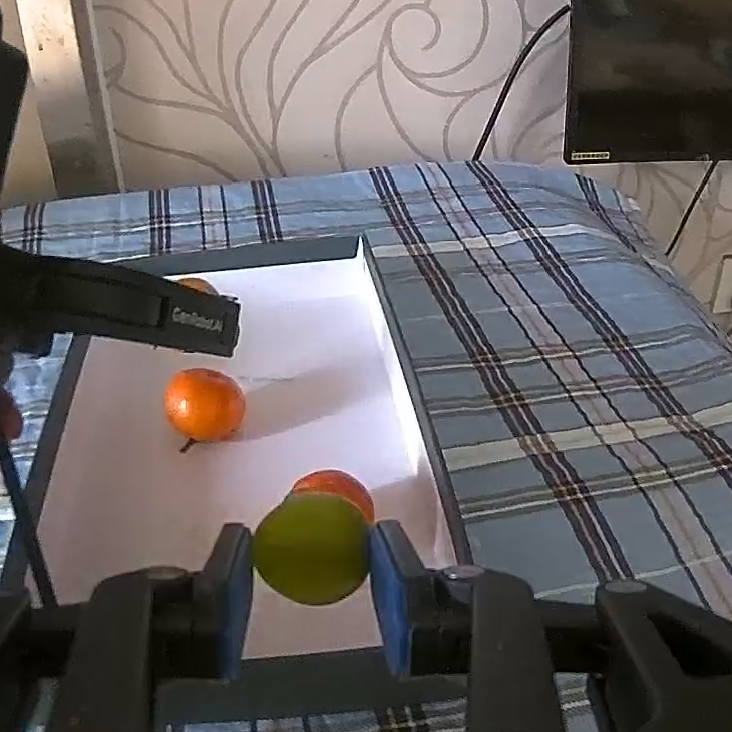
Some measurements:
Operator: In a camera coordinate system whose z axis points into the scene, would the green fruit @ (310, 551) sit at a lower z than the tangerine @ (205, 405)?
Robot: yes
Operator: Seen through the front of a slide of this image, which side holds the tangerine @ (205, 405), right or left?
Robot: left
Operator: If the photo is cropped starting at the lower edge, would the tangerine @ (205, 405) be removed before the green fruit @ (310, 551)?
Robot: no
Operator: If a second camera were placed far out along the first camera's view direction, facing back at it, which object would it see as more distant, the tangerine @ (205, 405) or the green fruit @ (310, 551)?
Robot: the green fruit
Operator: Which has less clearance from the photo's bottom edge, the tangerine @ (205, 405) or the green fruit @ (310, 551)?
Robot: the green fruit
